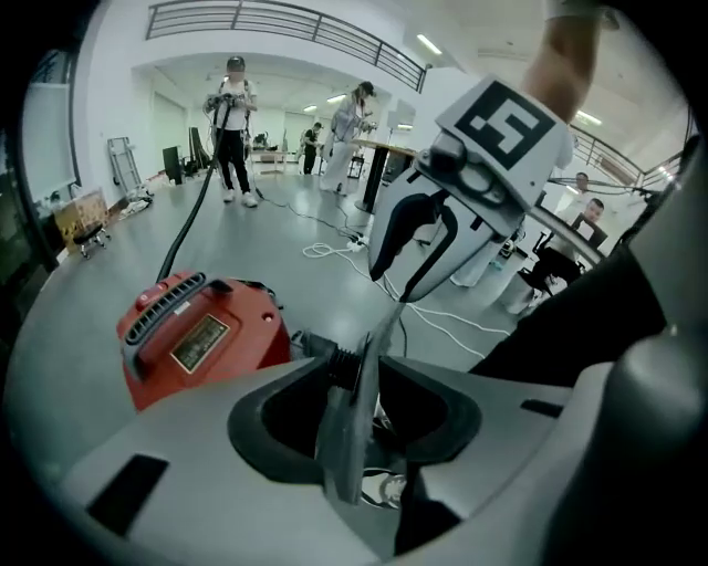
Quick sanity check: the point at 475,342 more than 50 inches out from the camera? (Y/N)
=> N
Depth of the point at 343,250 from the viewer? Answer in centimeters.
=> 113 centimeters
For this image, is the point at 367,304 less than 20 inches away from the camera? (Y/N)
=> N
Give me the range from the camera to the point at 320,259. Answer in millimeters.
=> 1002 millimeters
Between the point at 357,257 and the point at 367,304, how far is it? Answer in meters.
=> 0.41 meters
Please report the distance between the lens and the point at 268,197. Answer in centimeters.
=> 173 centimeters
